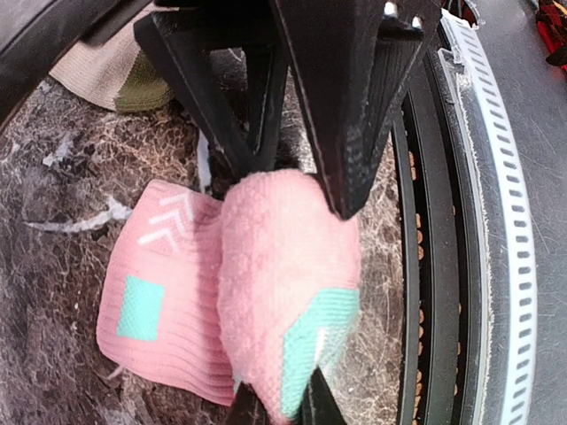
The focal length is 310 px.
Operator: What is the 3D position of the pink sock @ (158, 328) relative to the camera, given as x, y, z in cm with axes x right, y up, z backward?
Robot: (-4.1, -4.0, -9.6)
